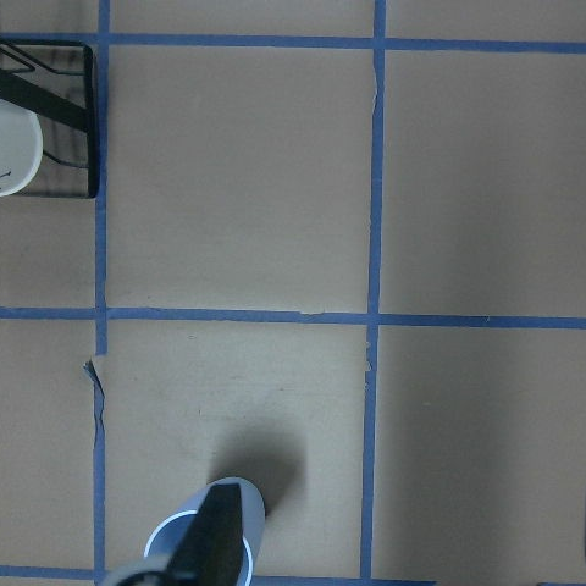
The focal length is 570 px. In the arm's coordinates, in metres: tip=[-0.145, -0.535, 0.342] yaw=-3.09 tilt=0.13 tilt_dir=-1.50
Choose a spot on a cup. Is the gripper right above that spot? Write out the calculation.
Cup: at (252, 515)
Going straight down, the gripper lands at: (385, 366)
Gap right in the picture ~ -0.110 m
Gap up in the picture ~ -0.111 m
Picture right, in the arm's axes = (cos(yaw), sin(yaw)) = (cos(-3.09), sin(-3.09)) = (-0.999, -0.052)
Picture up, in the arm's axes = (-sin(yaw), cos(yaw)) = (0.052, -0.999)
Move = gap right * picture right + gap up * picture up = -0.110 * (-0.999, -0.052) + (-0.111) * (0.052, -0.999) = (0.104, 0.117) m
New position = tip + move = (-0.145, -0.535) + (0.104, 0.117) = (-0.041, -0.418) m
Length of the move = sqrt(0.104**2 + 0.117**2) = 0.157 m
Lined up (within 0.02 m)? 0.157 >= 0.02, so no
